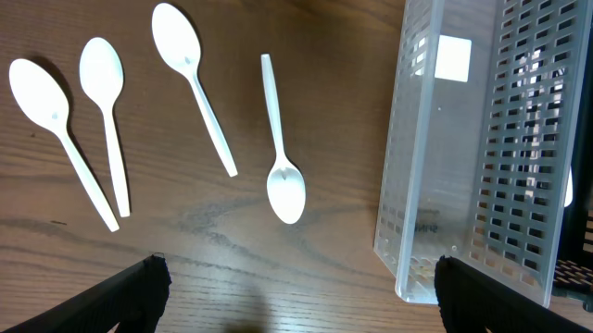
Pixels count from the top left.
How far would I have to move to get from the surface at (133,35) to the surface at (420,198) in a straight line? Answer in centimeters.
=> 32.7 centimeters.
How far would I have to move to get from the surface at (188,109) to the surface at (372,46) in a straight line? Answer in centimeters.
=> 19.5 centimeters.
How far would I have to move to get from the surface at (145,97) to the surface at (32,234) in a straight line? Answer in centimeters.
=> 16.4 centimeters.
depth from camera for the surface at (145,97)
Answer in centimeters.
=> 28.3 centimeters.
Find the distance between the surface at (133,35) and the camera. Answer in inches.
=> 11.0 inches.
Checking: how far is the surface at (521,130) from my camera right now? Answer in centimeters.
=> 27.7 centimeters.
